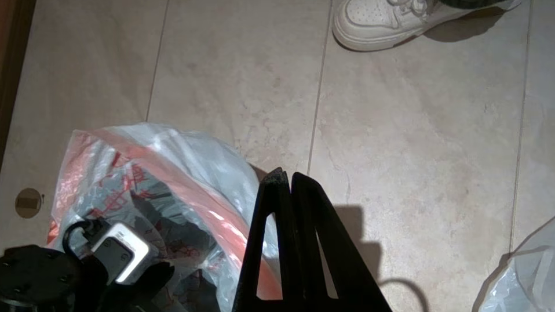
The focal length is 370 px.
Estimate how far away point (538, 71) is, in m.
0.538
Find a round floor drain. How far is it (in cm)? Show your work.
Position in the image: (28, 203)
Edges: (22, 217), (34, 189)
Size in pixels = √((34 − 22)² + (217 − 189)²) = 30 px
Real size ≈ 5.9 cm
Depth = focal length × real size ÷ size in pixels = 370 × 5.9 ÷ 30 = 72.8 cm
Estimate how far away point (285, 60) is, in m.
0.622
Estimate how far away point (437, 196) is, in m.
0.557
